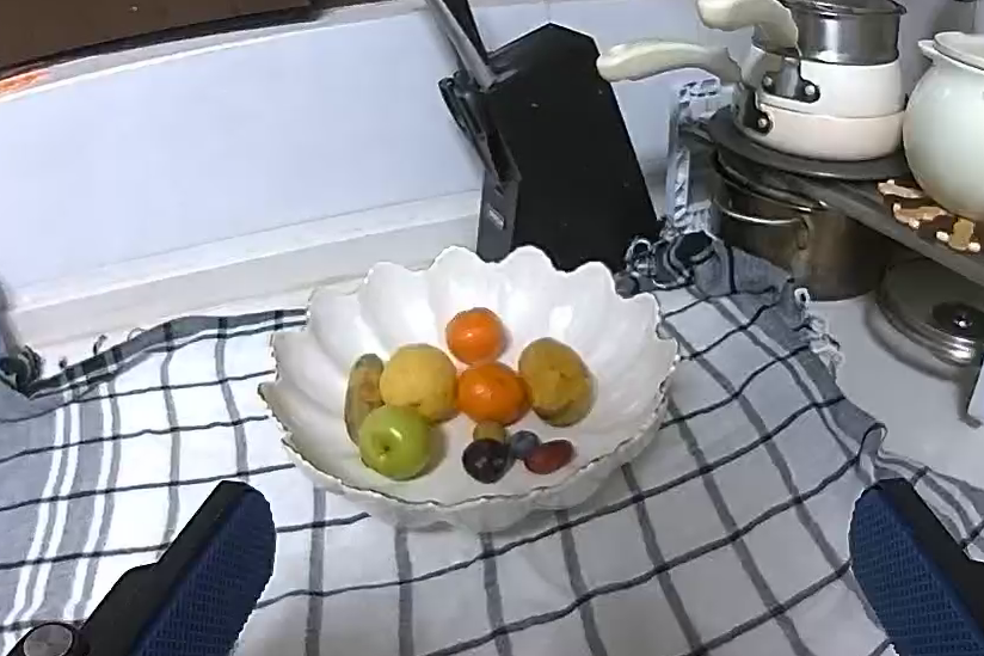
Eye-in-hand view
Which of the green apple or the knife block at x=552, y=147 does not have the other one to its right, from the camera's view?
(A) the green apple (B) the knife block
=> B
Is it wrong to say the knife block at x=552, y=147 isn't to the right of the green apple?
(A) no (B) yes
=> B
